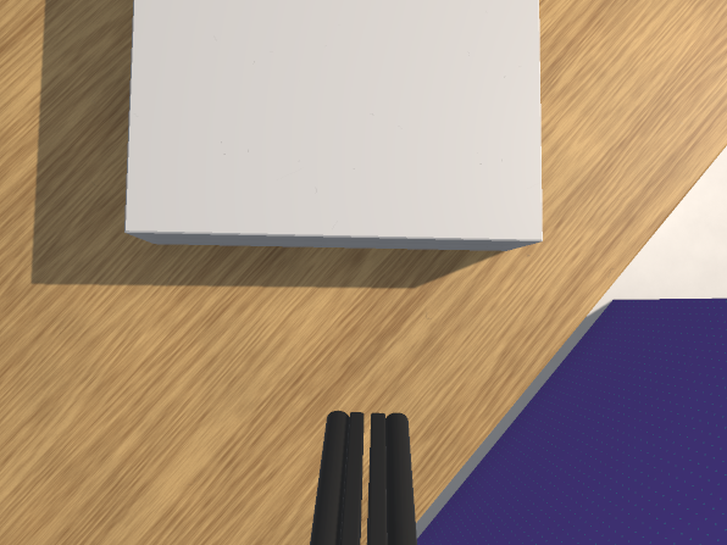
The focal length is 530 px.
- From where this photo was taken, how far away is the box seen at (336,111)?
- 26.1 centimeters
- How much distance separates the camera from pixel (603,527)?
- 61.5 centimeters
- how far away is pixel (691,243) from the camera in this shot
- 103.9 centimeters
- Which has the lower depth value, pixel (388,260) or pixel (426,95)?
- pixel (426,95)
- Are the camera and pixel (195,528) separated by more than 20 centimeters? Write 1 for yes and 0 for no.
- 1
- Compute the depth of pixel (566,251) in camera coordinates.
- 32.2 centimeters
